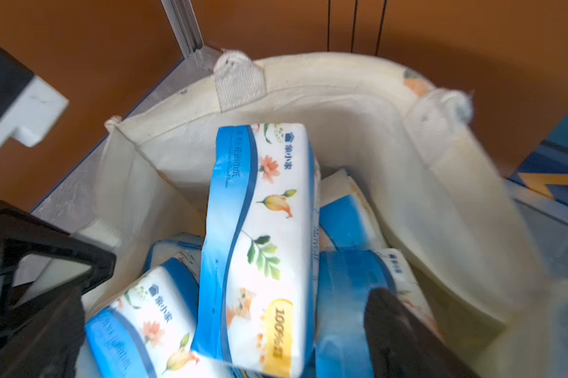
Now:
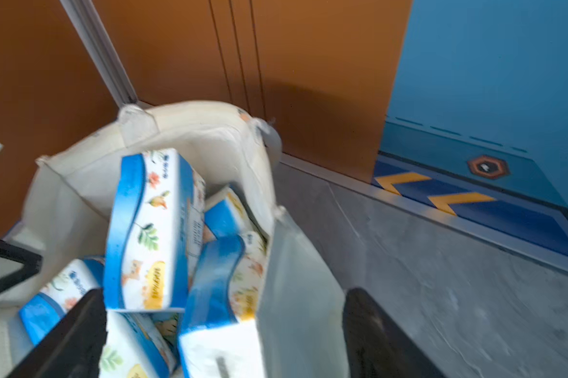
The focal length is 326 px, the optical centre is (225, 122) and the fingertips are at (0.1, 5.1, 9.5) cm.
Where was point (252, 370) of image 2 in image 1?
out of view
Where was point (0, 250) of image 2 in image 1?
[64, 251]
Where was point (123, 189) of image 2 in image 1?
[223, 177]
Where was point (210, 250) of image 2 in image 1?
[334, 269]
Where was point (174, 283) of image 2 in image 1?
[305, 337]
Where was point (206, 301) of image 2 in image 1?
out of view
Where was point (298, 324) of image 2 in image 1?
out of view
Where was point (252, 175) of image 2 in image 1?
[425, 175]
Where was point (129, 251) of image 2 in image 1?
[234, 273]
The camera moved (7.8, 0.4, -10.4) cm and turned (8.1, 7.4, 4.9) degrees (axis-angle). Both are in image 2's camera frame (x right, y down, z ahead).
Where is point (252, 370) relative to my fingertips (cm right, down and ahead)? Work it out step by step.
In image 1: out of view, so can't triangulate
Estimated depth ≈ 22.6 cm
Right of the camera ≈ 1.8 cm
Down from the camera ≈ 16.1 cm
Offset = (right, down, depth) - fingertips = (1.8, 16.1, 22.6) - (0.1, 5.1, 9.5) = (1.7, 11.0, 13.1) cm
Would the fingertips close on that exact spot? no
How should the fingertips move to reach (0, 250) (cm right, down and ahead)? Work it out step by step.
In image 1: (64, 251)
Lens distortion: small
Corrected for the turn = (64, 251) rotated by (-8.1, -7.4, -4.9) degrees = (8, 339)
Disparity in y = 339 - 250 = 89 px
Pixels from centre = 339 - 122 = 217 px
Depth = (focal length * move down - pixels from centre * move ahead) / disparity = (326 * 0.4 - 217 * (-10.4)) / 89 = (130.4 - (-2256.8)) / 89 = 2387.2 / 89 = 26.8 cm
Right of the camera ≈ -18.5 cm
Down from the camera ≈ 9.9 cm
Offset = (right, down, depth) - fingertips = (-18.5, 9.9, 26.8) - (0.1, 5.1, 9.5) = (-18.6, 4.8, 17.3) cm
Would the fingertips close on that exact spot? no
